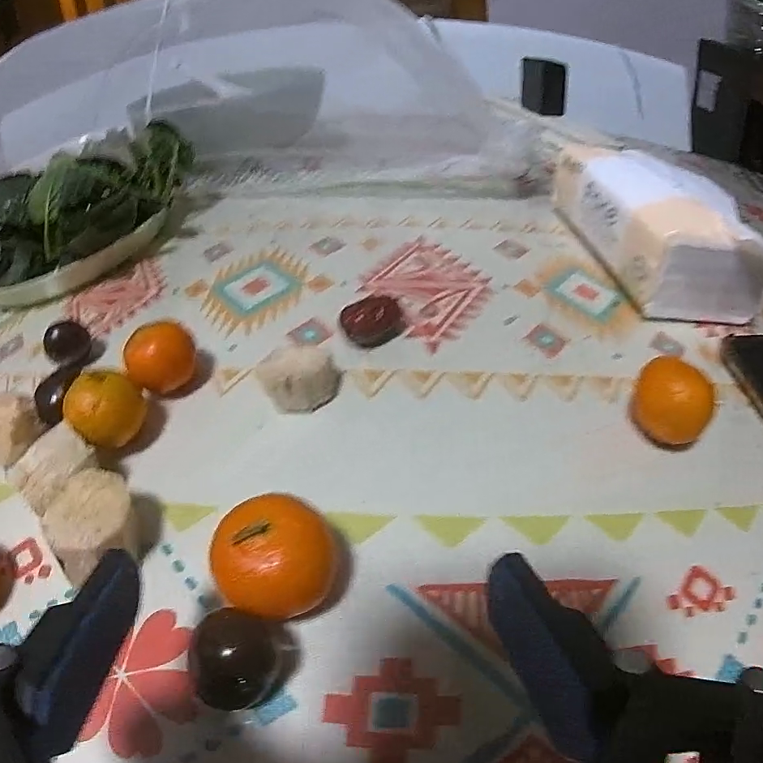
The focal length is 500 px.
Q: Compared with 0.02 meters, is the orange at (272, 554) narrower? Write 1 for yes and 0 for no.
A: 0
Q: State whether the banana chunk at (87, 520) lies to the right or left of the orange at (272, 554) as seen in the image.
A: left
